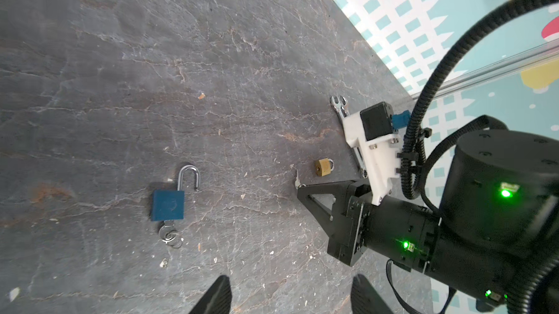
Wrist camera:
Q: The blue padlock at pixel (x=168, y=199) sideways from the fingers: how far?
1: right by 0.104 m
2: left by 0.104 m
A: 2
Q: Say whether the arm needs to shift left or right to align with the brass padlock at pixel (x=324, y=165).
1: right
2: left
A: 1
Q: Would the hand remain short of the brass padlock at pixel (x=324, y=165) following a 0.5 m forward move along its axis?
1: No
2: Yes
A: 1
Q: Measured only along the gripper's pointing direction, how far away from the fingertips is the blue padlock at pixel (x=168, y=199)?
1: 0.030 m
2: 0.092 m
3: 0.053 m
A: 2
